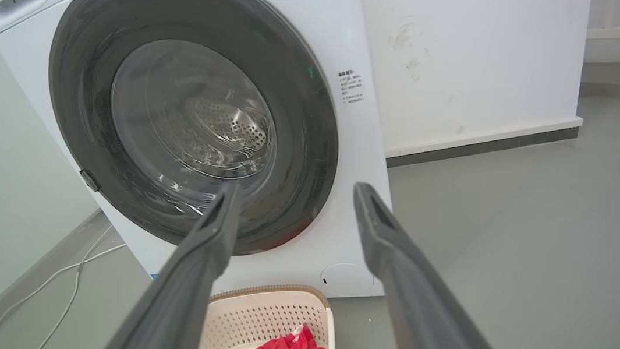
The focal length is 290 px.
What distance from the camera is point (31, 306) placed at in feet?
3.11

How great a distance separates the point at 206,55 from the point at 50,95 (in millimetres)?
279

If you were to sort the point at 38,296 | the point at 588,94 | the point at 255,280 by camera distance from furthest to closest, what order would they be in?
the point at 588,94 → the point at 38,296 → the point at 255,280

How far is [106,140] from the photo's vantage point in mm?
502

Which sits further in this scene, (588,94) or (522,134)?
(588,94)

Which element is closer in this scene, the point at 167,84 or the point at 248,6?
the point at 248,6

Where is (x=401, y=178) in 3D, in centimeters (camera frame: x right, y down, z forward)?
(32.6, 1.4, 106.8)

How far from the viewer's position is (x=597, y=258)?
2.079ft

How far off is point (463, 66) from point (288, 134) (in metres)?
0.77

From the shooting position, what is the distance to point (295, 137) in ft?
1.40

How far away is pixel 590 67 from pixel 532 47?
0.66 m

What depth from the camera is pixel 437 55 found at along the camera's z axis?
92.4 cm

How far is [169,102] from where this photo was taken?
506 mm

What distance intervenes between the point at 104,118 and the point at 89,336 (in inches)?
27.56

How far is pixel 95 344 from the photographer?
2.421 feet

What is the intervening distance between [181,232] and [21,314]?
37.00 inches

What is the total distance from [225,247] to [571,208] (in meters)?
0.98

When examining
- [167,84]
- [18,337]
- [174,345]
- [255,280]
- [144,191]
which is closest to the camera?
[174,345]

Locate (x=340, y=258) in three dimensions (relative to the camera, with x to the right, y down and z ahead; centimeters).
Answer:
(6.0, 17.3, 60.1)

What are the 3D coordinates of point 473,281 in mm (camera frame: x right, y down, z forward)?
(365, 240, 664)

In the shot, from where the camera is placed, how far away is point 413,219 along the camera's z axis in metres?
0.88

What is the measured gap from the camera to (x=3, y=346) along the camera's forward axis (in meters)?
0.81

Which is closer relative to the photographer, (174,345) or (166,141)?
(174,345)
